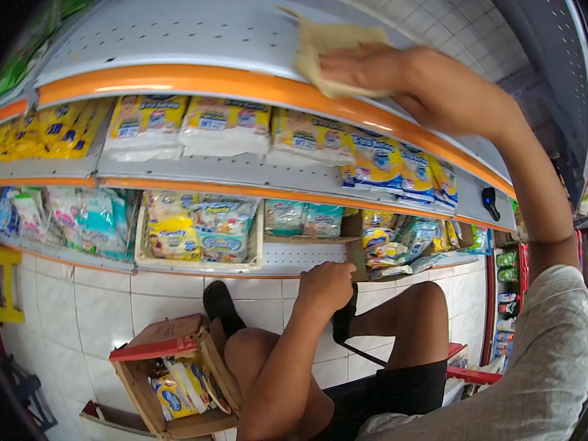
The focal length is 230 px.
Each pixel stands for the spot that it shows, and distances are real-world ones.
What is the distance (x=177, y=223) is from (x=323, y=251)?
47.2 cm

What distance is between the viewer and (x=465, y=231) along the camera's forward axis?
0.924 metres

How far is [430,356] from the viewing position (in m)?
0.368

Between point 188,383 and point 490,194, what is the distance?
1.230m

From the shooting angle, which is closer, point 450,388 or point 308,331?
point 308,331

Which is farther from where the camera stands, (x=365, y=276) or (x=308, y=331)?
(x=365, y=276)

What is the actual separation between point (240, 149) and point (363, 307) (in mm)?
839

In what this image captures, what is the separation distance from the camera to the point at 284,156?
389 mm

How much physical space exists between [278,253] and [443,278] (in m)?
1.179

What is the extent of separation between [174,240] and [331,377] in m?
0.819

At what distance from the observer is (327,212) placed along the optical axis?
26.89 inches

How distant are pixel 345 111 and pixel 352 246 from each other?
58.5 cm

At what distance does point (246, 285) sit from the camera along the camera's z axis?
1294 mm

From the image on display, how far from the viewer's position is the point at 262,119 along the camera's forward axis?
0.337 metres

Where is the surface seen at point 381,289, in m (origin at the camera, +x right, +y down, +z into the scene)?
(0.422, 0.339, 0.999)

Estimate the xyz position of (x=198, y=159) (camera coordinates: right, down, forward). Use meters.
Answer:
(-0.165, -0.104, 0.352)

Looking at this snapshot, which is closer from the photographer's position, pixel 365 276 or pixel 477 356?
pixel 365 276

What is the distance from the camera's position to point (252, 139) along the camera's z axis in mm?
341

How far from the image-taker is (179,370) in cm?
42.4

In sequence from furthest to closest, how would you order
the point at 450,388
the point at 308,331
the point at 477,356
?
the point at 477,356
the point at 450,388
the point at 308,331

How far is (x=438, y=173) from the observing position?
0.498 meters

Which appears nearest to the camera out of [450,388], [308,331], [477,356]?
[308,331]

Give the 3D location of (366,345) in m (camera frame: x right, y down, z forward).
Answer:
(0.328, 0.589, 0.898)
